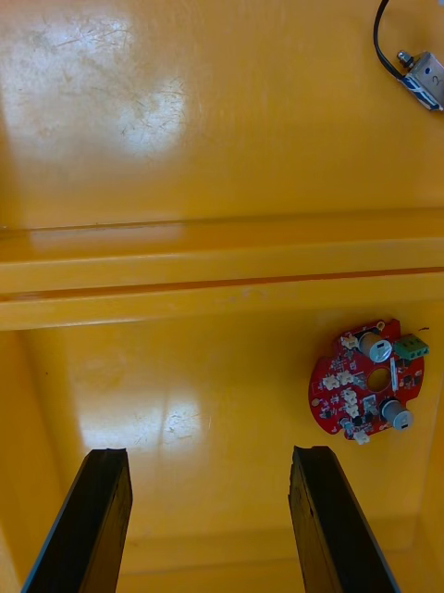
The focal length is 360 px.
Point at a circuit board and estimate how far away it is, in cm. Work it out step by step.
Position in the image: (339, 392)
Edges: (322, 428), (404, 337)
Size in the image = sqrt((404 - 322)**2 + (428 - 337)**2) = 122 px
Actual size ~ 8.7 cm
Distance = focal length * actual size / size in the image = 360 * 8.7 / 122 = 25.7 cm
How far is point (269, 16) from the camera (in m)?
0.194
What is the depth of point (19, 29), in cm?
19.2
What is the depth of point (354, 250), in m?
0.171
